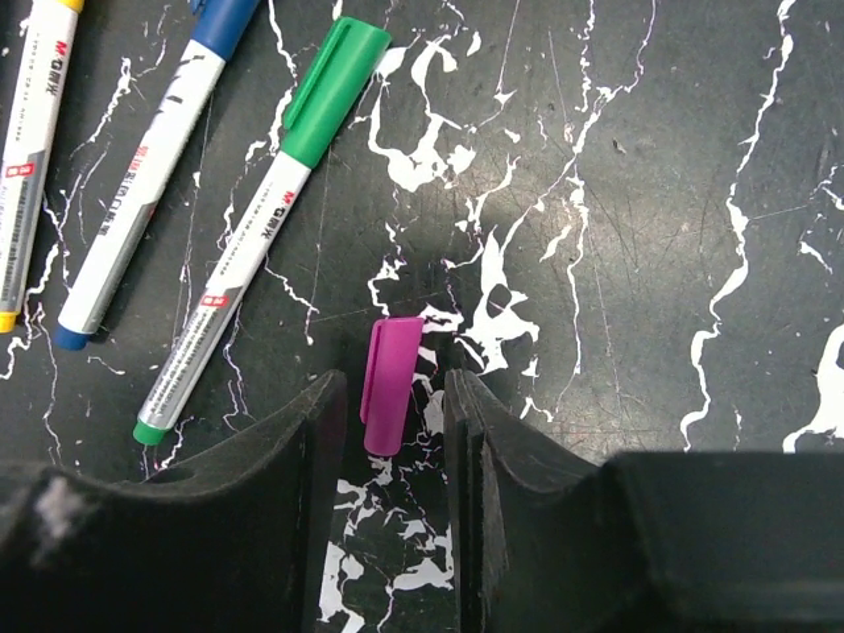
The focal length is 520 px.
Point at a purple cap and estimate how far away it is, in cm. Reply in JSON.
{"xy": [391, 383], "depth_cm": 14.8}
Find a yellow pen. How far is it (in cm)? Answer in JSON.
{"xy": [33, 132], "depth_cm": 14.8}
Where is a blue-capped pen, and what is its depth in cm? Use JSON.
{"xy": [145, 185], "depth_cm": 14.6}
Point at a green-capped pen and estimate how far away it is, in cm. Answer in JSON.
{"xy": [264, 224], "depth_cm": 14.4}
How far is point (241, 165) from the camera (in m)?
0.15
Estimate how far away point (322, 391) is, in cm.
11.9
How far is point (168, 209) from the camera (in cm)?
15.7
